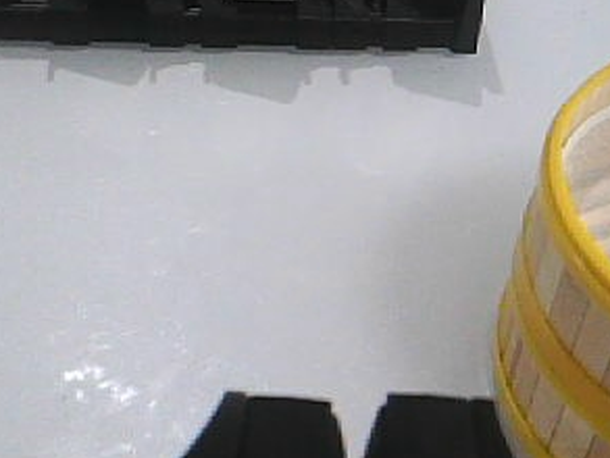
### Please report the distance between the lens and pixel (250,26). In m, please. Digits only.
0.659

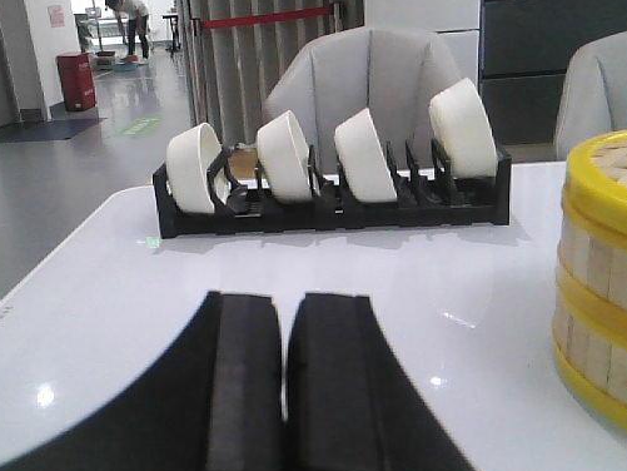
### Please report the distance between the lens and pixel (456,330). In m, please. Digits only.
0.502

